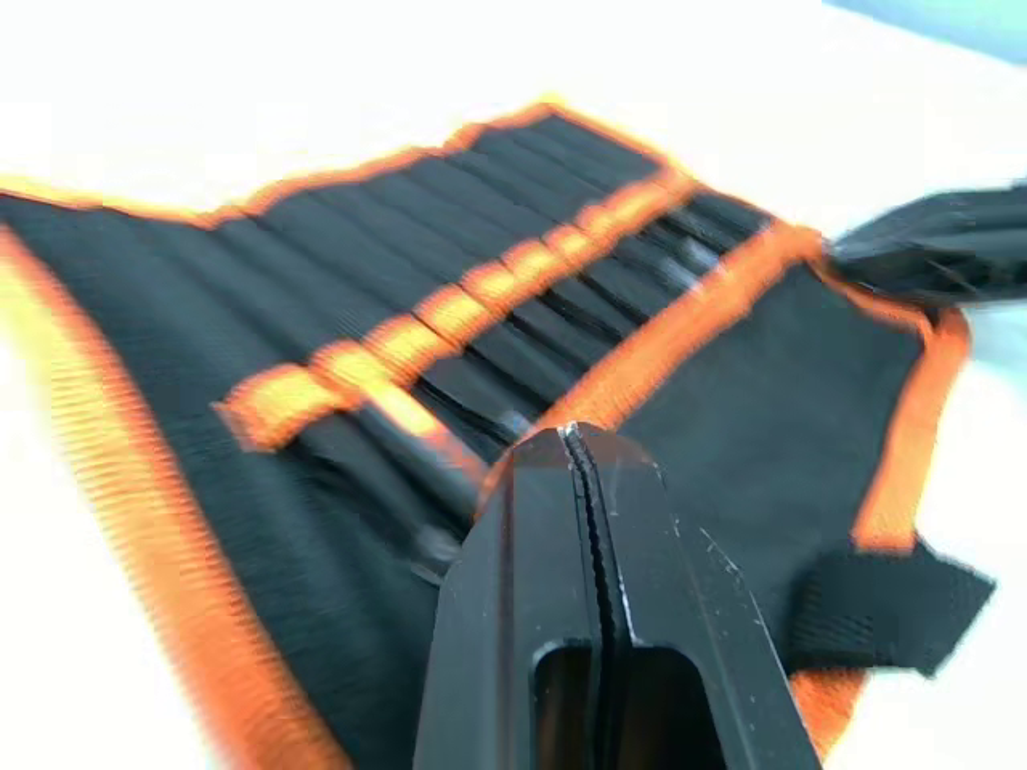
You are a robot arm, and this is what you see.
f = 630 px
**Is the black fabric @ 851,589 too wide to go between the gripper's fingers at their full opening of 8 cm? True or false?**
False

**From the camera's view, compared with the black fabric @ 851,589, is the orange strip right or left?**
Left

